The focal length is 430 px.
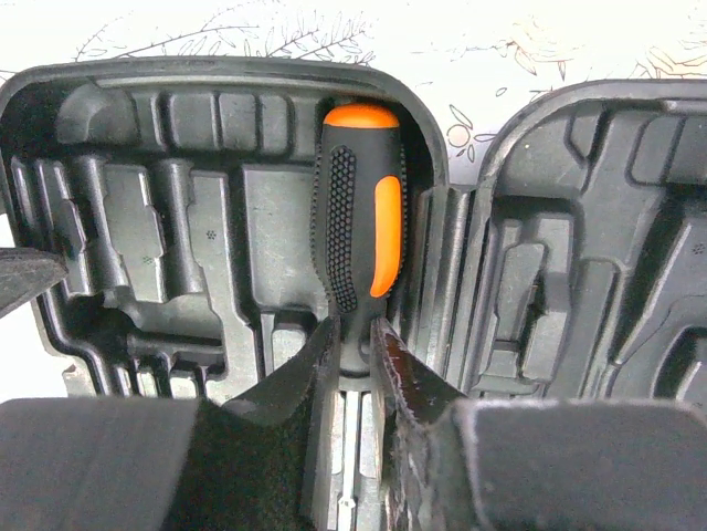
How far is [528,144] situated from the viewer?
140 mm

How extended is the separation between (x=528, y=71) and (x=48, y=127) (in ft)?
0.52

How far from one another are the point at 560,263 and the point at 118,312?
0.17 metres

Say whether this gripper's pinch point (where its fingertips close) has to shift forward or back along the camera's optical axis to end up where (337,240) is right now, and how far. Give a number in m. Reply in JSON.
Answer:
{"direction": "back", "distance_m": 0.020}

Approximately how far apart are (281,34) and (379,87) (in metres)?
0.05

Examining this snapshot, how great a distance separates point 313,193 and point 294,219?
0.062 feet

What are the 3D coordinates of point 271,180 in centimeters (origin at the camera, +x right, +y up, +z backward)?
(-2.9, 3.0, -14.5)

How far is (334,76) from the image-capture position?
0.11 metres

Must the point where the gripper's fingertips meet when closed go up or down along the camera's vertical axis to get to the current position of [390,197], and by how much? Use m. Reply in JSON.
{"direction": "up", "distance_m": 0.040}

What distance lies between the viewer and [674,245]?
13.4cm

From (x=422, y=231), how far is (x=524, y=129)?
0.04 m

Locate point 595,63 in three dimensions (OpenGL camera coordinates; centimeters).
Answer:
(7.3, 6.4, -13.2)

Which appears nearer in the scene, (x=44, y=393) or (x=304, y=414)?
(x=304, y=414)

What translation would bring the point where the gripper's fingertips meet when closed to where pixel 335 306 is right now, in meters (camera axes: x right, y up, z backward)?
(-0.007, 0.007, 0.006)

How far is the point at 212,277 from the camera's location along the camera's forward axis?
0.15m

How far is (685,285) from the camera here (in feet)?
0.45

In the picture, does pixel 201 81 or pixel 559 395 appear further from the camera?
pixel 559 395

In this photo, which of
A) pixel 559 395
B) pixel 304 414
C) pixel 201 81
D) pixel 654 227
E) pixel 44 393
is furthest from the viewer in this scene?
pixel 44 393

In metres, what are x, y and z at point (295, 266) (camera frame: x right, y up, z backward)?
(-0.022, 0.002, -0.157)

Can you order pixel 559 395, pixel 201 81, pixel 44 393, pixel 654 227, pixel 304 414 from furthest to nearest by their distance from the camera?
pixel 44 393 > pixel 559 395 > pixel 654 227 > pixel 201 81 > pixel 304 414

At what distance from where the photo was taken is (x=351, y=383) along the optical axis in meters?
0.16

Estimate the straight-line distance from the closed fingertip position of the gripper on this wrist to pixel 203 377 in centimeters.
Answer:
7.4

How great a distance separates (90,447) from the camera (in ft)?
0.10

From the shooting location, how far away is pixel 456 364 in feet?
0.49

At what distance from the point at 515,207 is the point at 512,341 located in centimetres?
5.0

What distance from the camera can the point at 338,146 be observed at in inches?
4.79

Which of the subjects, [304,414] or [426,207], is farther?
[426,207]
